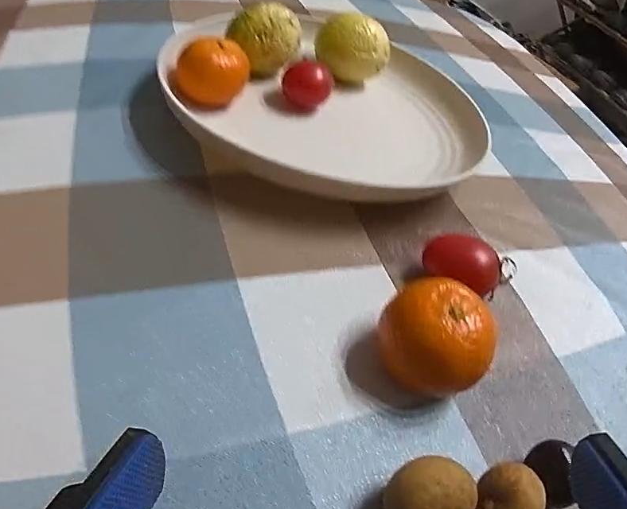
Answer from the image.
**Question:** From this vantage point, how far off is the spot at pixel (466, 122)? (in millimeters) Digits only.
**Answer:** 300

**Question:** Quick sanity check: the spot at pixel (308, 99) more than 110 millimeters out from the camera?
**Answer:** yep

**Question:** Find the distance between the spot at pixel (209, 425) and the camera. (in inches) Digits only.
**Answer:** 5.7

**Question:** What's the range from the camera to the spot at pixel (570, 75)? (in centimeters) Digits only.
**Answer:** 166.3

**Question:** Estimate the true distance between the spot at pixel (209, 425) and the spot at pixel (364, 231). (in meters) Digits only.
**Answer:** 0.118

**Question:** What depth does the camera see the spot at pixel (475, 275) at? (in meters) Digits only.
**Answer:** 0.198

